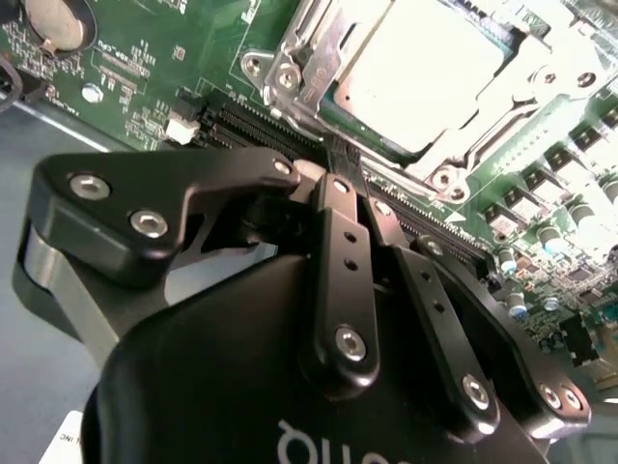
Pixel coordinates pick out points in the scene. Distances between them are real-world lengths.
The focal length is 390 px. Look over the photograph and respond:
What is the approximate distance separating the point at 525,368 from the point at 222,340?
0.075 metres

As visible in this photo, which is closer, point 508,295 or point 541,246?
point 541,246

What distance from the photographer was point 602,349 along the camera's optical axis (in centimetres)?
18.4

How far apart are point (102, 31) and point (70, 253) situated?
0.348 ft

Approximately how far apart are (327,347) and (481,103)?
0.341ft

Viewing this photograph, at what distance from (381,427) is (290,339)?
22 millimetres

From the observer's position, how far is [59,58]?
14.4 cm

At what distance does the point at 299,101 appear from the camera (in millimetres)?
137

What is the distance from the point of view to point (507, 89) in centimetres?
12.3

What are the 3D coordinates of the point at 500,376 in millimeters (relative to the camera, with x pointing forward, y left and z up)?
(97, -50, -37)

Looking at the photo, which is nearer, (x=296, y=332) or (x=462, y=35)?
(x=296, y=332)

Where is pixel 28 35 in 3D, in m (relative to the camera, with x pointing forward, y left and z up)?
(0.144, 0.106, 0.074)

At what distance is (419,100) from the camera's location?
12.9 cm

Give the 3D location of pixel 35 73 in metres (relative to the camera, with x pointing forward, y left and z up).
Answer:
(0.154, 0.111, 0.064)

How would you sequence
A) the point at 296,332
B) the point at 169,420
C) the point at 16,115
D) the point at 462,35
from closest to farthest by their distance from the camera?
the point at 169,420 → the point at 296,332 → the point at 462,35 → the point at 16,115

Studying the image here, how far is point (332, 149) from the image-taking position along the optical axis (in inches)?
5.74

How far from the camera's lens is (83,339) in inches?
2.83

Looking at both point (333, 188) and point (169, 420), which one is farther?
point (333, 188)

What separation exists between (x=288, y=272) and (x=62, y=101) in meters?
0.139

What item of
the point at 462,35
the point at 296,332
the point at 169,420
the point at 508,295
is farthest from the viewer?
the point at 508,295

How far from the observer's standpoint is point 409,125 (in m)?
0.135

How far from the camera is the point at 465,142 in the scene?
5.44 inches

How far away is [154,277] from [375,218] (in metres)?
0.074
